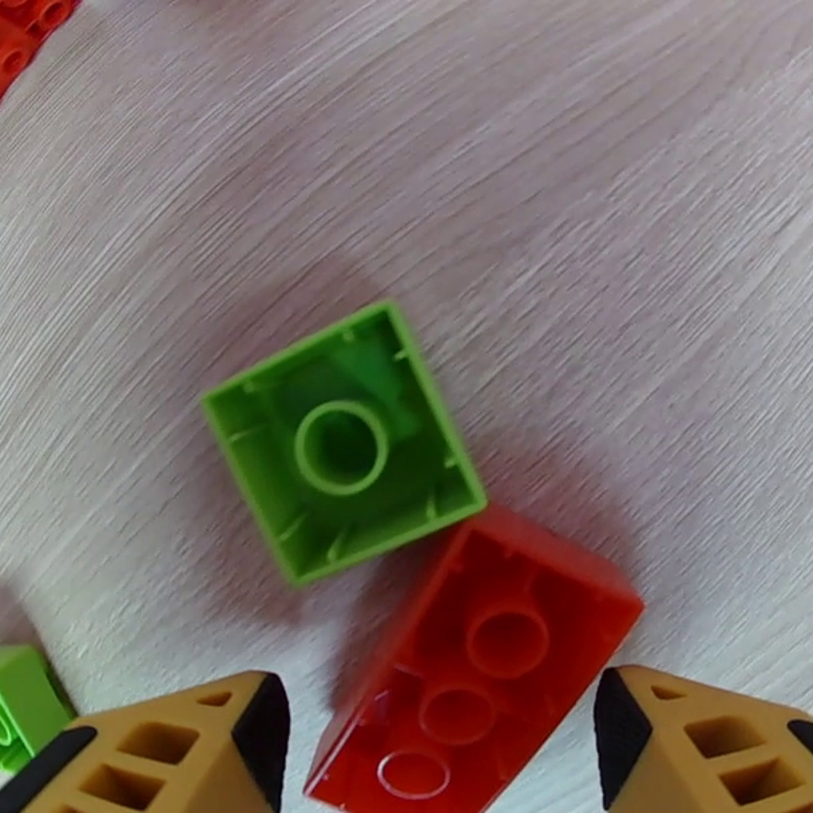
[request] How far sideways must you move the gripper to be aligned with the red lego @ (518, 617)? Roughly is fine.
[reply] right by 11 millimetres
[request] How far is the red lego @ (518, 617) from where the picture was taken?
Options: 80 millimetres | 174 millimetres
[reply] 80 millimetres
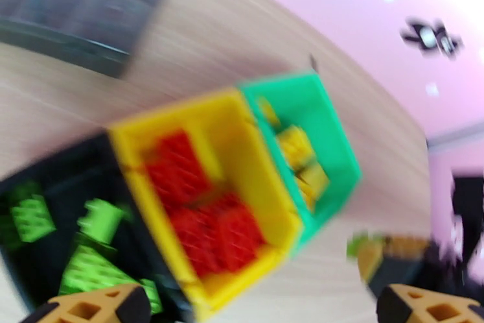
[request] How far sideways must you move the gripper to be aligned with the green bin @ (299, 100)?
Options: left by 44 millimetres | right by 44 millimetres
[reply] right by 44 millimetres
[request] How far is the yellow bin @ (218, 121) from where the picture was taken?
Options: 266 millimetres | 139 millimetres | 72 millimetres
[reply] 266 millimetres
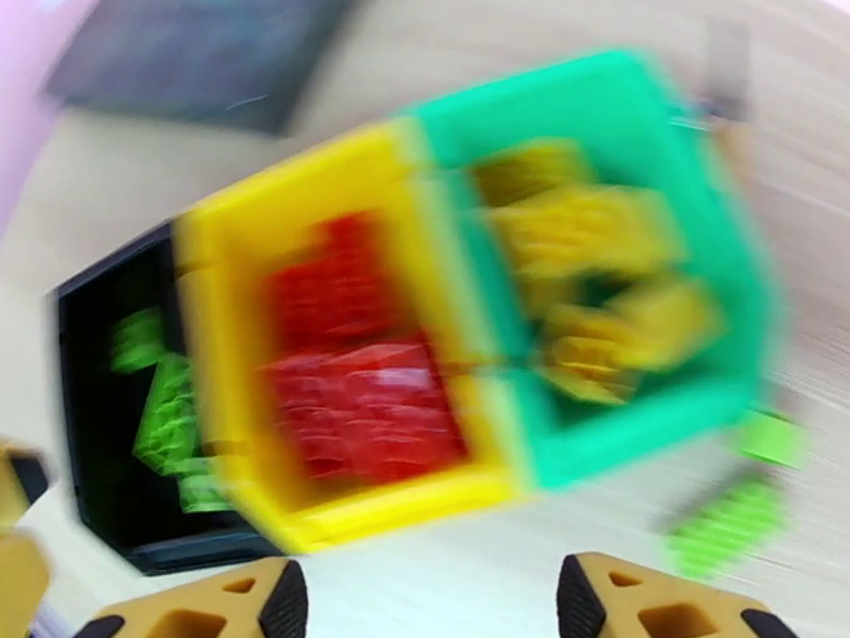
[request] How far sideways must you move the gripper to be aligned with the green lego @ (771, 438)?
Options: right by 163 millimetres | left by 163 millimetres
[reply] right by 163 millimetres
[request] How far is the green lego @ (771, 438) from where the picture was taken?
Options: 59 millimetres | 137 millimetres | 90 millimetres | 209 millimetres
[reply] 209 millimetres
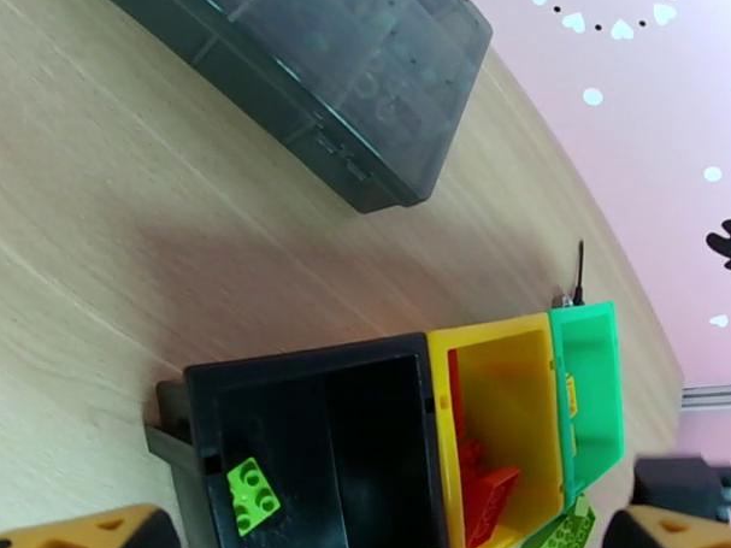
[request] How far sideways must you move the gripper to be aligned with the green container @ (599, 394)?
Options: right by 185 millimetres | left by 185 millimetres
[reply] right by 185 millimetres
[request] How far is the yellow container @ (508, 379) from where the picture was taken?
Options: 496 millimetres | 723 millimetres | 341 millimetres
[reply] 341 millimetres
